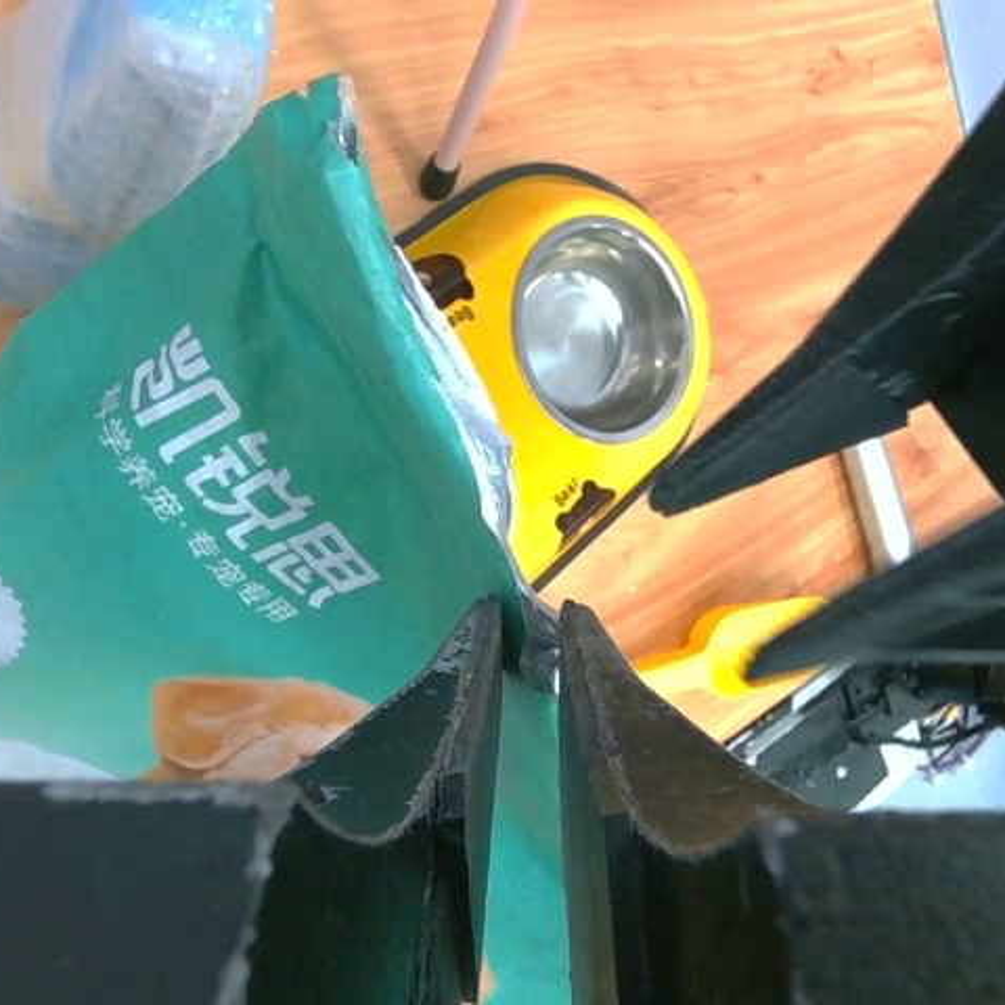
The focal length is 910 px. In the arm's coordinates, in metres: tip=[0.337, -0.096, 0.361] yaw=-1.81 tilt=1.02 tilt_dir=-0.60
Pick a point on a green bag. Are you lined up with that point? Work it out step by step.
Green bag: at (185, 553)
Where the gripper would land if it went straight down: (179, 563)
Gap right in the picture ≈ -0.045 m
Gap up in the picture ≈ 0.010 m
Picture right, in the arm's axes = (cos(yaw), sin(yaw)) = (cos(-1.81), sin(-1.81)) = (-0.237, -0.972)
Picture up, in the arm's axes = (-sin(yaw), cos(yaw)) = (0.972, -0.237)
Move = gap right · picture right + gap up · picture up = -0.045 · (-0.237, -0.972) + 0.010 · (0.972, -0.237) = (0.020, 0.041) m
Target = tip + move = (0.337, -0.096) + (0.020, 0.041) = (0.357, -0.055) m
Distance to move = √(0.020² + 0.041²) = 0.046 m
Lined up (within 0.02 m)? 0.046 ≥ 0.02, so no
